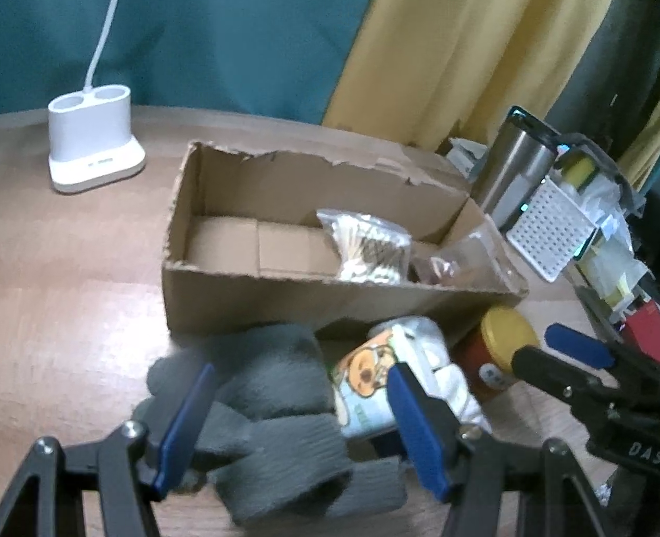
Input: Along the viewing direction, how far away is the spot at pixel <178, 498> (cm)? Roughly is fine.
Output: 11
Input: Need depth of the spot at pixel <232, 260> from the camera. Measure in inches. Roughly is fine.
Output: 9
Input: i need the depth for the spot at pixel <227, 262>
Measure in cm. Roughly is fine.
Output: 22
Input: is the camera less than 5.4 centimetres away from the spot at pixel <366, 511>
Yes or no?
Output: no
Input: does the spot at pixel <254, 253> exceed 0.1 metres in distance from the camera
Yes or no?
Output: yes
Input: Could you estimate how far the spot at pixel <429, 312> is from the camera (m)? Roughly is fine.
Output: 0.19
